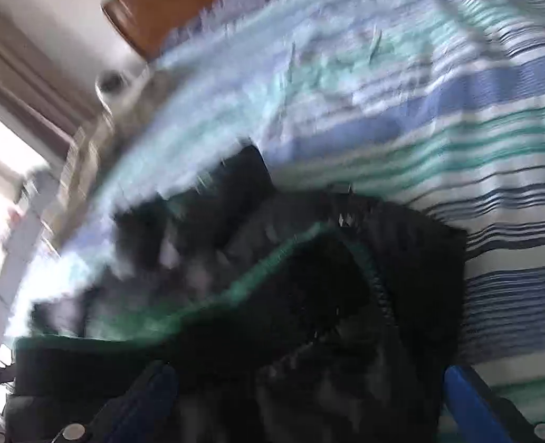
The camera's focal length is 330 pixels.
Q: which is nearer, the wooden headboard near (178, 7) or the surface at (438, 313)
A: the surface at (438, 313)
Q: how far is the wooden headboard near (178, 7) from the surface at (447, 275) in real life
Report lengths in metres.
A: about 1.793 metres
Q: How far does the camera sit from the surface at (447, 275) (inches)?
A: about 6.4 inches
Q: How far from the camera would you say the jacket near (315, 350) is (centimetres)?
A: about 17.0 centimetres
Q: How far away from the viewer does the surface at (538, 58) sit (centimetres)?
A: about 19.9 centimetres
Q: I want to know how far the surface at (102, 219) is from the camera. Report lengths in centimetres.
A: about 57.4 centimetres
